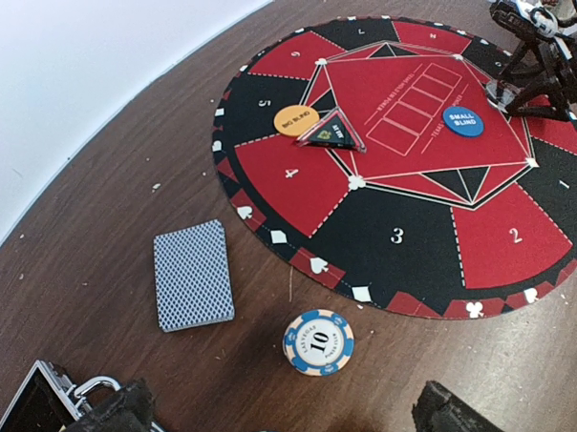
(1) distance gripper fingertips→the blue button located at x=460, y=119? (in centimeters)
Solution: 34.6 cm
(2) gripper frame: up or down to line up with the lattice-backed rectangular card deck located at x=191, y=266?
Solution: down
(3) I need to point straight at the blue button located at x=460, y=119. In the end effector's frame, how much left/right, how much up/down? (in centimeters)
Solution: right 19.8 cm; up 8.3 cm
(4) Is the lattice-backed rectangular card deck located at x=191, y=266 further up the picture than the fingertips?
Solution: yes
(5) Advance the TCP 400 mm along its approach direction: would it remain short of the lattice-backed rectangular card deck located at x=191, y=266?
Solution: no
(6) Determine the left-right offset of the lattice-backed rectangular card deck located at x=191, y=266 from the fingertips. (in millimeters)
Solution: left 75 mm
